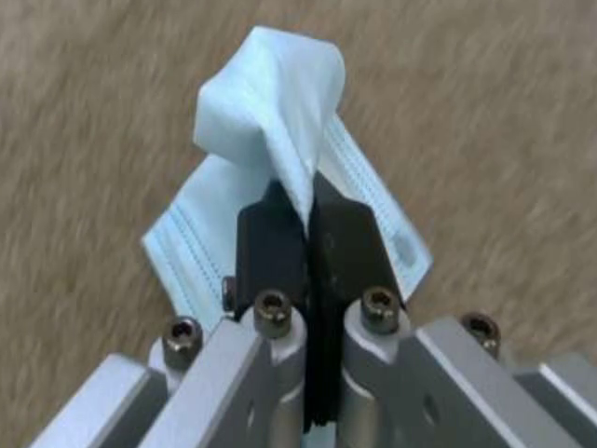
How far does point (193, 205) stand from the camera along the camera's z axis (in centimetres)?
13.4

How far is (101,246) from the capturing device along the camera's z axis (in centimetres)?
12.5

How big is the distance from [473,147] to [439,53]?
2.7cm

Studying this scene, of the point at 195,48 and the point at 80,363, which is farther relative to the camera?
the point at 195,48

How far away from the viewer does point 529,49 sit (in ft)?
0.513

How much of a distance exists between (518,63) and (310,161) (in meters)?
0.080

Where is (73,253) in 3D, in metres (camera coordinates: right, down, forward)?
(-0.065, 0.006, 0.123)

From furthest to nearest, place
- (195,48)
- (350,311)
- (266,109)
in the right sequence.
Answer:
(195,48) > (266,109) > (350,311)

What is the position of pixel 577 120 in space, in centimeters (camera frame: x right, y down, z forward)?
(8.9, -2.5, 15.1)

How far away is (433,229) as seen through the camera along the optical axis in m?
0.137

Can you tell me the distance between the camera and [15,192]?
0.411ft

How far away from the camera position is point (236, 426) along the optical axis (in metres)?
0.073

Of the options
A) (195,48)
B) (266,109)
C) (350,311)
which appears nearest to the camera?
(350,311)

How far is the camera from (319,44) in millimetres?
132

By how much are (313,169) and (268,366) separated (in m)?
0.053

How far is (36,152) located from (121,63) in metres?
0.034

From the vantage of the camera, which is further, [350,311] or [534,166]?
[534,166]

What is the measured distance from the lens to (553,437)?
65 millimetres

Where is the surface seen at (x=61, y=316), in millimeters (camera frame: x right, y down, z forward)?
(-66, 19, 119)

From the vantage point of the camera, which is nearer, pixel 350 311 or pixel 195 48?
pixel 350 311

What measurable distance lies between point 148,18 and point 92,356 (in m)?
0.083

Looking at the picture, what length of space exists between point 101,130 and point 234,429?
9.2 centimetres

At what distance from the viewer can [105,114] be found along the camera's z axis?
134mm
